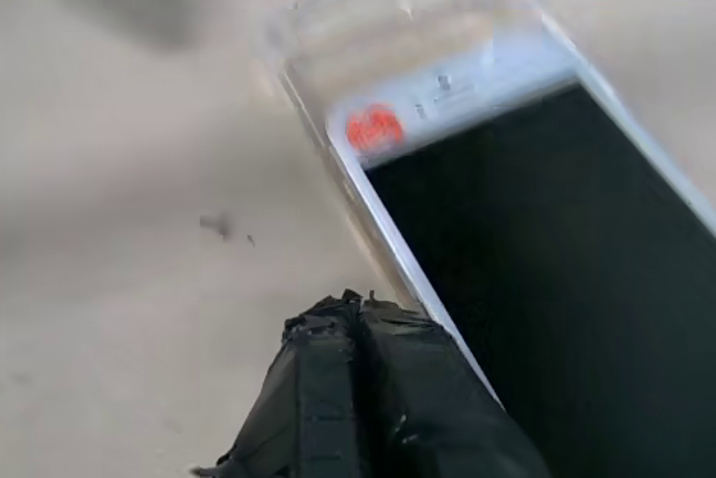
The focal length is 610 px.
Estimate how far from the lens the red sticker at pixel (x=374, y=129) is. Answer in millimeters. I'd say 130 millimeters.
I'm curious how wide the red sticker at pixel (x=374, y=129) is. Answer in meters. Close to 0.011 meters.
